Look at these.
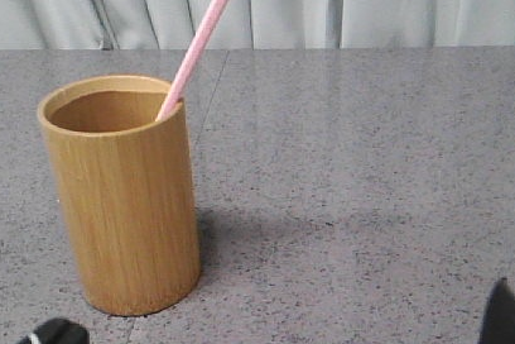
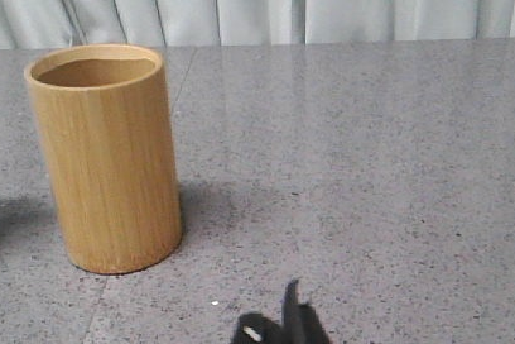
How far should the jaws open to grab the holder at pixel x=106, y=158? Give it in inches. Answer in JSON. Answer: {"result_in": 3.1}
